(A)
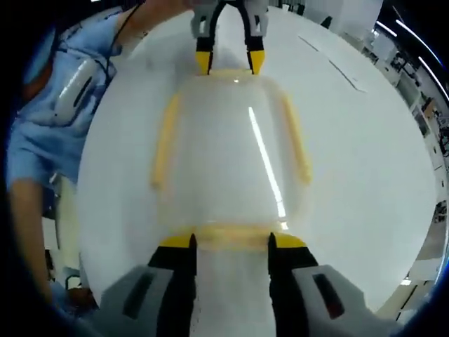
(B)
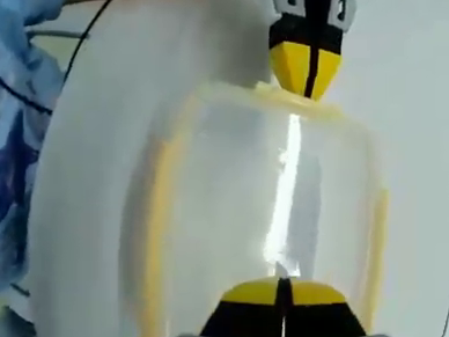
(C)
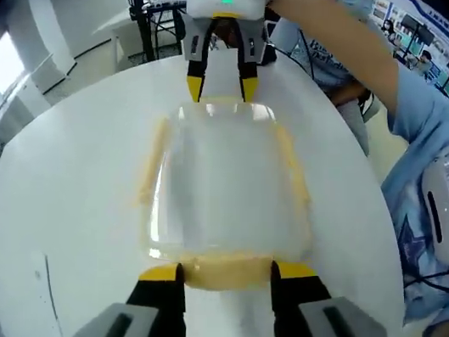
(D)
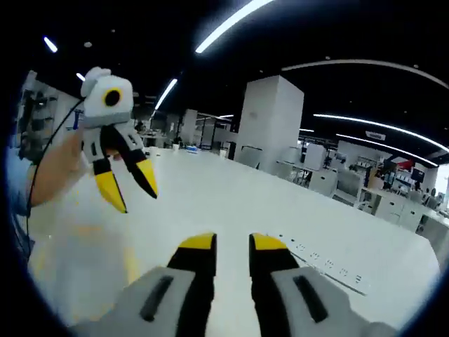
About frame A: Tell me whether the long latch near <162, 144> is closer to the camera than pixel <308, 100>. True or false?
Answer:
True
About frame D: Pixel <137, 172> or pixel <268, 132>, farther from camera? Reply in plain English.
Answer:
Pixel <268, 132>.
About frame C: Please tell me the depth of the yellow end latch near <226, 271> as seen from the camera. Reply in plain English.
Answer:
10.3 centimeters.
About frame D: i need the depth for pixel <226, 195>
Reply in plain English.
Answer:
About 56.5 centimeters from the camera.
